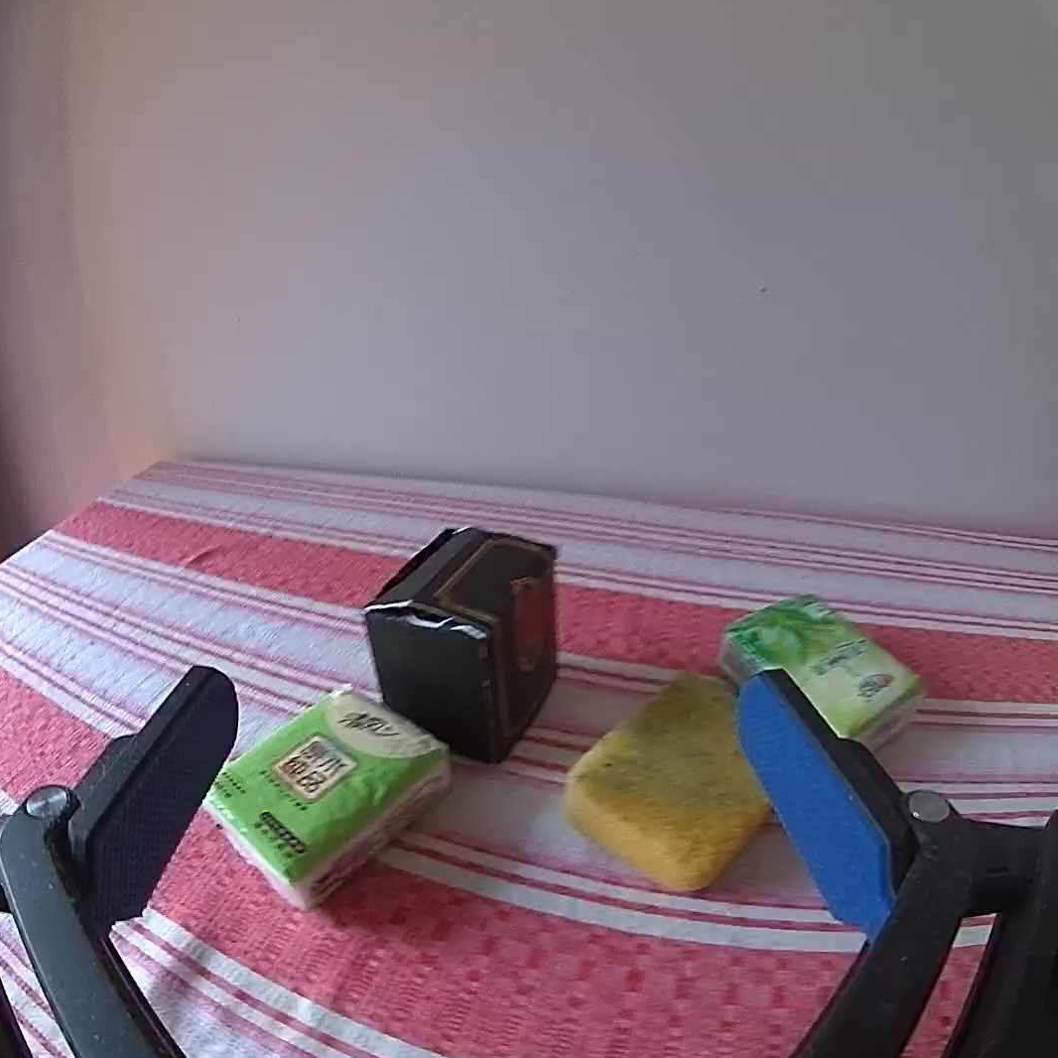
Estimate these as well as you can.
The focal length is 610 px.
Which way, left or right in the camera view, would the green tissue pack need to slide to close the horizontal gap with the yellow sponge?
right
Pulling a string tight with the green tissue pack as the anchor and the yellow sponge as the far end, which way does it stretch in the image, right or left?
right
